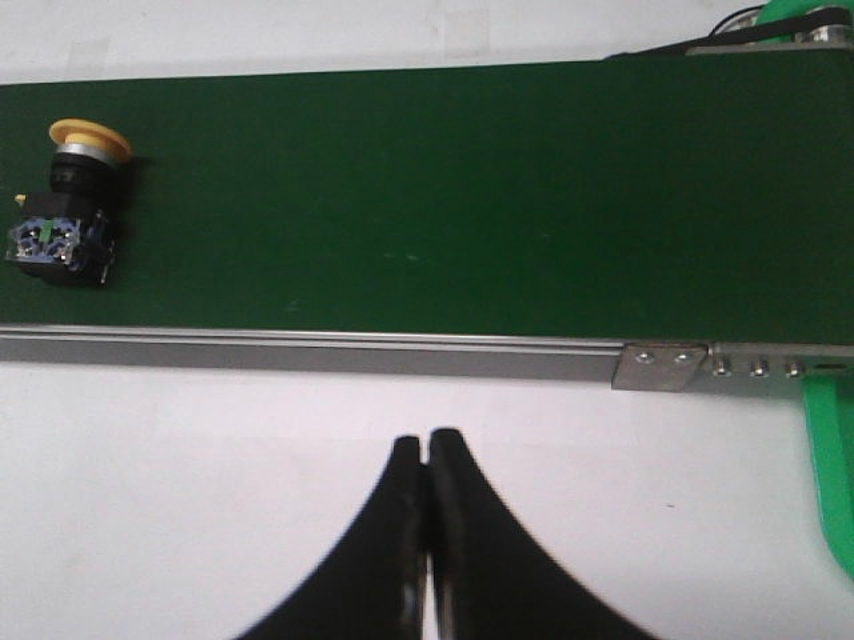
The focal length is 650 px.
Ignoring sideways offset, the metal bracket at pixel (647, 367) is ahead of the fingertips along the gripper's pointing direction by 16.7 cm.
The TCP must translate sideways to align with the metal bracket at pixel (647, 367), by 9.9 cm to the right.
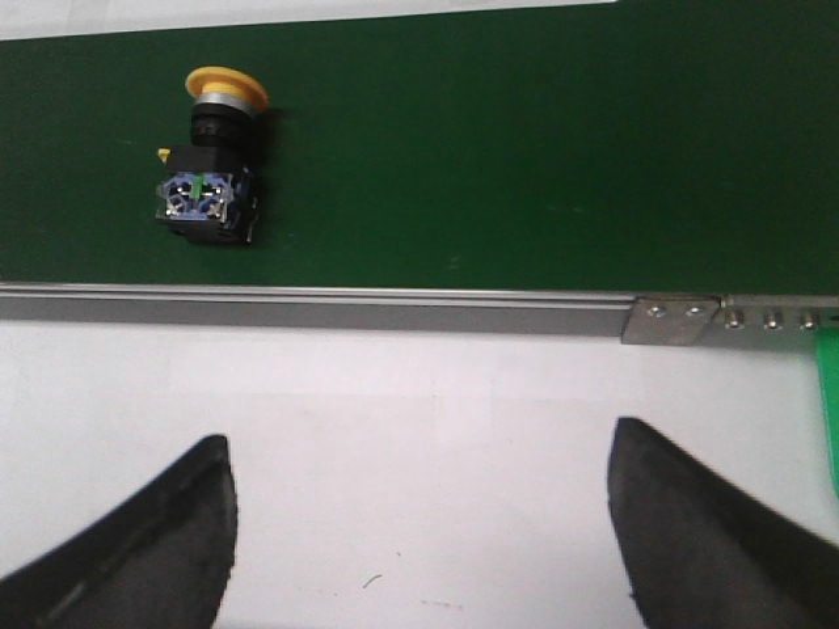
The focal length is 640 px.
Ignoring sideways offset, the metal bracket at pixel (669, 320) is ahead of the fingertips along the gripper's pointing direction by 16.3 cm.
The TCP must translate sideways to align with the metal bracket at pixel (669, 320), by 11.0 cm to the right.
